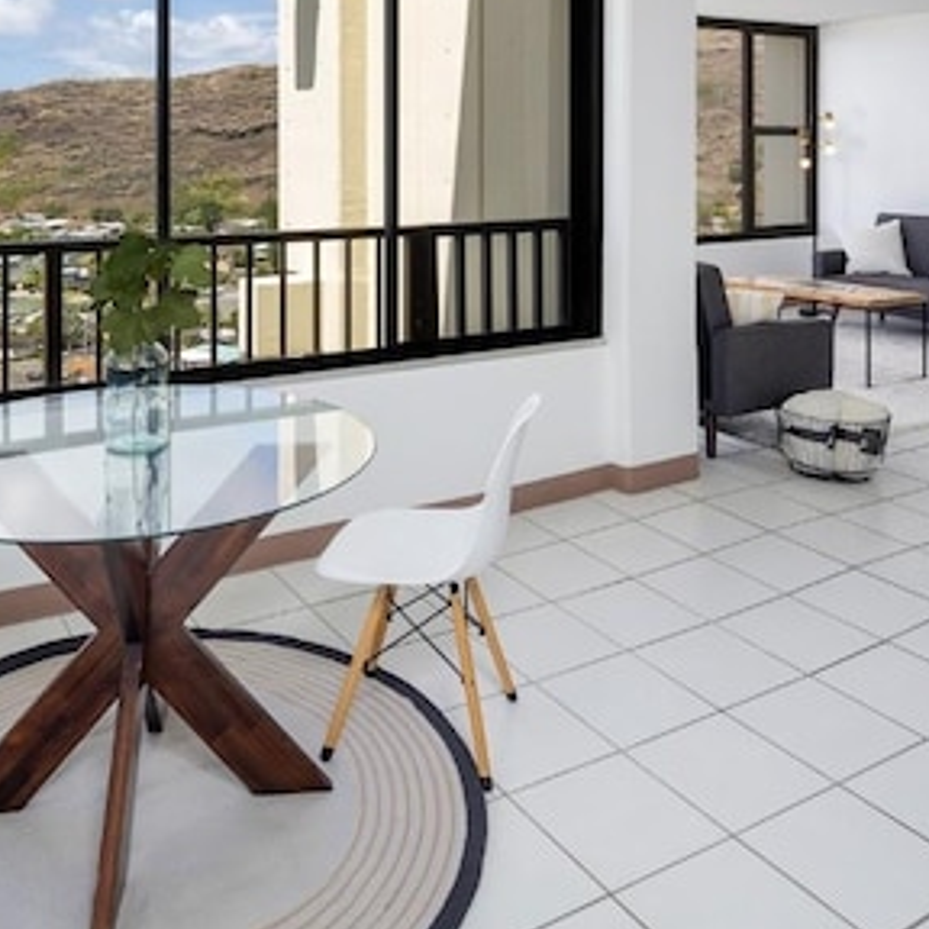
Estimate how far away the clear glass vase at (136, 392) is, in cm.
264.6
